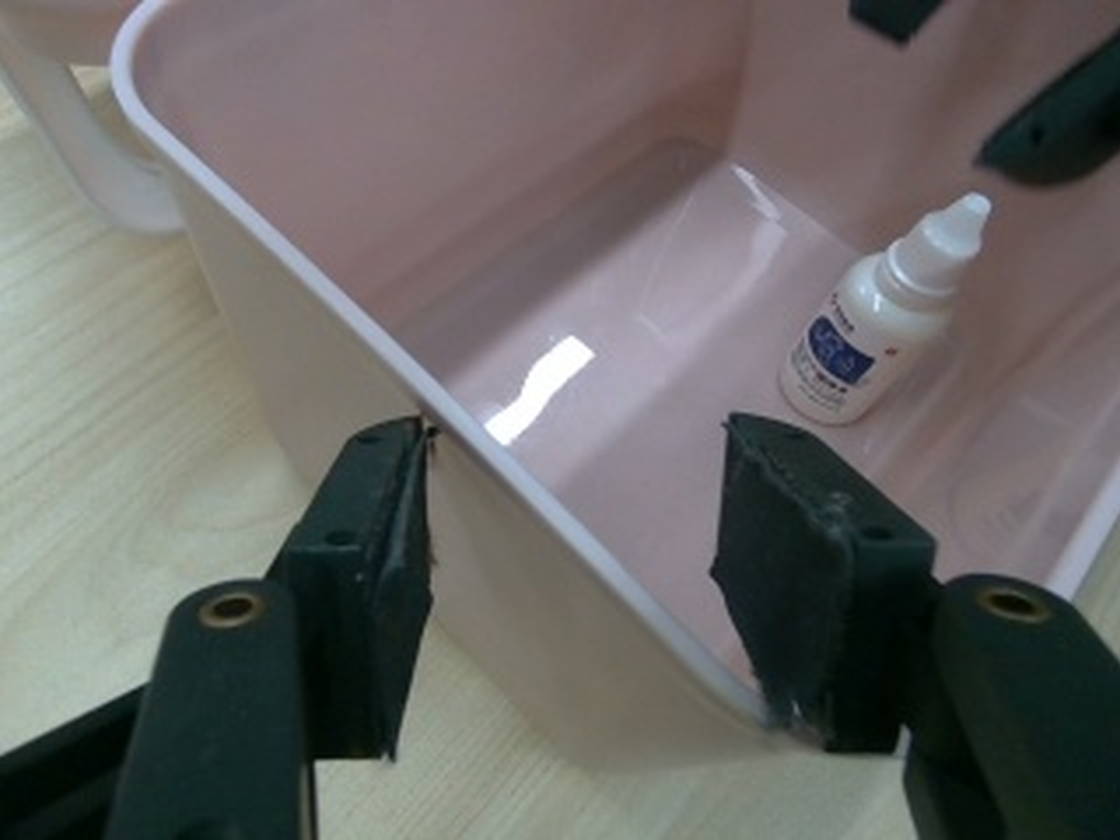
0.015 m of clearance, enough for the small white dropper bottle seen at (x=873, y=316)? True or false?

false

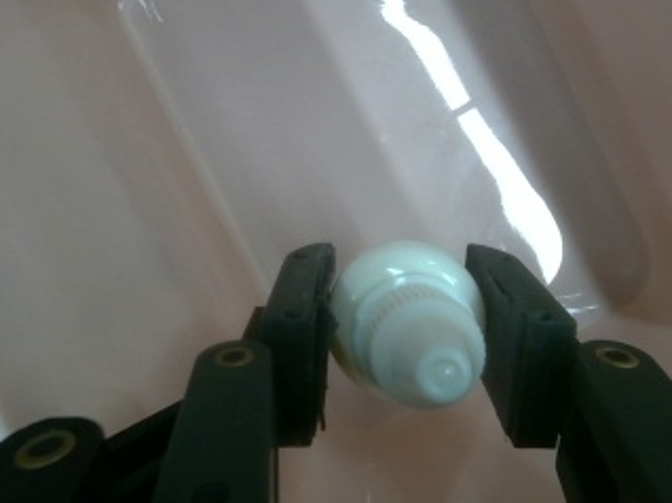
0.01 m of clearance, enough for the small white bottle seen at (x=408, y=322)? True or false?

false

